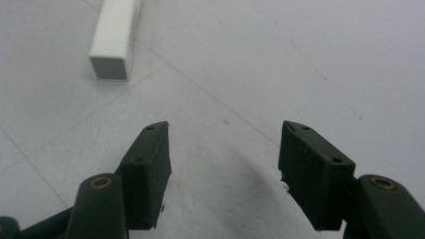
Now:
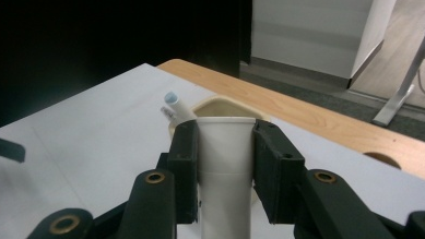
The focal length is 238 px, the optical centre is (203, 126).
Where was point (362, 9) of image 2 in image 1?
out of view
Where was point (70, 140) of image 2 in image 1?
out of view
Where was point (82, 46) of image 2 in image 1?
out of view
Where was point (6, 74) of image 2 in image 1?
out of view
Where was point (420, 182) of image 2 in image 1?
out of view
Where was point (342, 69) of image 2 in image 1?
out of view
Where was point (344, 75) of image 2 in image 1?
out of view
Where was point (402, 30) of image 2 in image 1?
out of view
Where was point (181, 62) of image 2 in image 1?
out of view
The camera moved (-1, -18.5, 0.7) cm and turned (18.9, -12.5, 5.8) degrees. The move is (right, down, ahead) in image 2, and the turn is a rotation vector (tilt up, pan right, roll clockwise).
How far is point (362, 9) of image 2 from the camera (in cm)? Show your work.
In image 1: out of view, so can't triangulate
Depth: about 127.2 cm
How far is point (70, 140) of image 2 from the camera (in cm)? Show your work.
In image 1: out of view, so can't triangulate
Depth: about 40.8 cm
